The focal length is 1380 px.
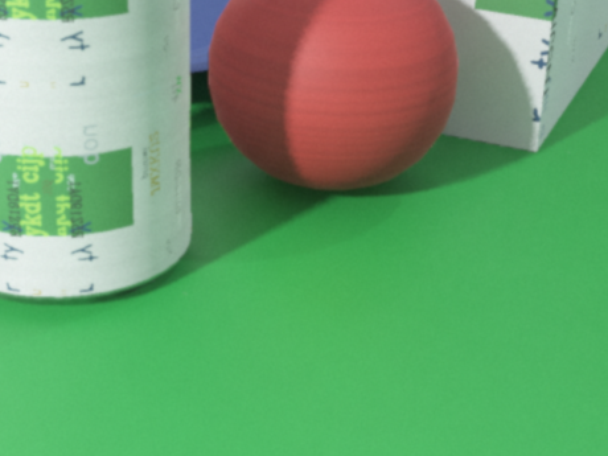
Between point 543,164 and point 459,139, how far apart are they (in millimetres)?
32

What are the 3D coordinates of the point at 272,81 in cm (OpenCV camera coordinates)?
(-0.9, -4.0, 38.1)

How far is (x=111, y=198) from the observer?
340 millimetres

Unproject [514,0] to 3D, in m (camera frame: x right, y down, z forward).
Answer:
(0.066, -0.072, 0.430)

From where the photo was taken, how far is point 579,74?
0.496m

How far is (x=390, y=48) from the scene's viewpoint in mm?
379

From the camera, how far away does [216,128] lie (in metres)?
0.458

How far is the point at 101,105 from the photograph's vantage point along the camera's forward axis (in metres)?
0.328

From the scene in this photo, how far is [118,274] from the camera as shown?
0.350 metres

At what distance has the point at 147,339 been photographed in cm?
34.0

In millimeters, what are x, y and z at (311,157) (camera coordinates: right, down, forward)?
(2, -20, 389)

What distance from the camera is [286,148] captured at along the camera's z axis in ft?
1.277

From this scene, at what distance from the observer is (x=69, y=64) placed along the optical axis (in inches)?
12.62
